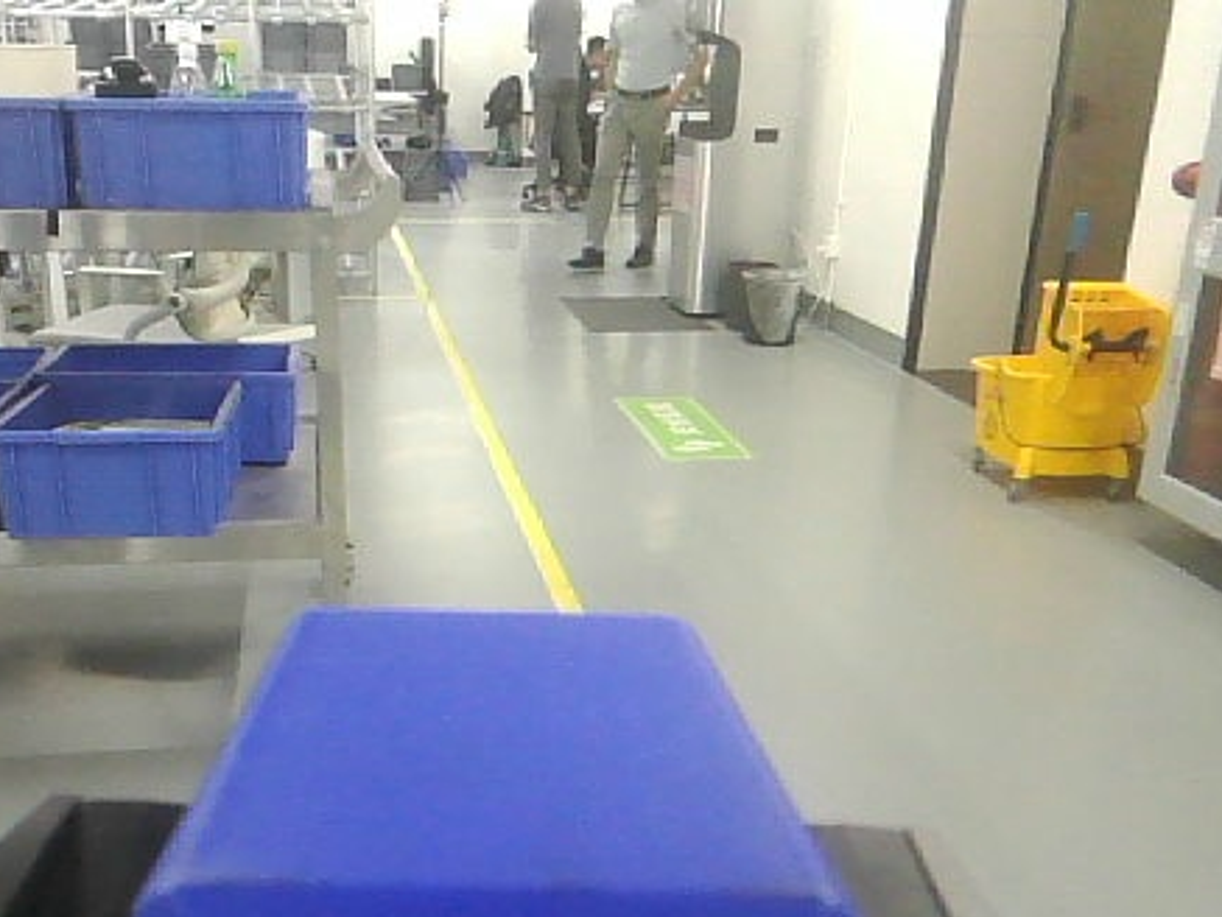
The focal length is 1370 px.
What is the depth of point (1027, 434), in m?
3.544
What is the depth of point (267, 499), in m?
2.325
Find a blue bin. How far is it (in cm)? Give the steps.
Pixel: (144, 152)
Opposite edges: (76, 150), (306, 150)
Size in pixels = 306 - 76 = 230 px
Actual size ≈ 33.1 cm
Distance from the camera = focal length · actual size / size in pixels = 1370 · 33.1 / 230 = 197.2 cm
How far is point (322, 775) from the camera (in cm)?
9.1
